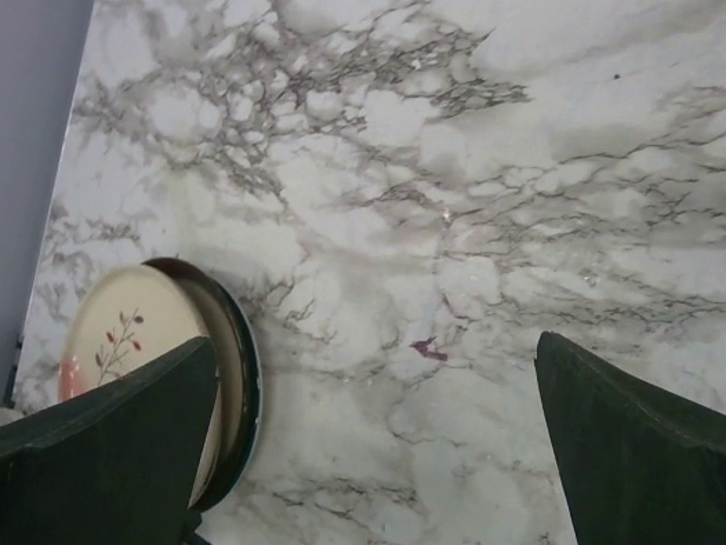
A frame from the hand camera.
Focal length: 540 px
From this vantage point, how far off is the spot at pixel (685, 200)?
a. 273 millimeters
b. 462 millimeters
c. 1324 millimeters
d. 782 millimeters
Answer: a
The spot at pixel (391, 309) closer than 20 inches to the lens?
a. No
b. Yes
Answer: b
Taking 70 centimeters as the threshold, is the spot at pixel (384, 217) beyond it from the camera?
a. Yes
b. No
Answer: b
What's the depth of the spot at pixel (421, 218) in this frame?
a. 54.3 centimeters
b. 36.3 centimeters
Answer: b
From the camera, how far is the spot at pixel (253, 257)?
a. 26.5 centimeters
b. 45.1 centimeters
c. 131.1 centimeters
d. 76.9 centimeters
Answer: b
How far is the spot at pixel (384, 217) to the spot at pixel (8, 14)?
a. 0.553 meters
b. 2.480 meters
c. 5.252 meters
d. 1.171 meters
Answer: a
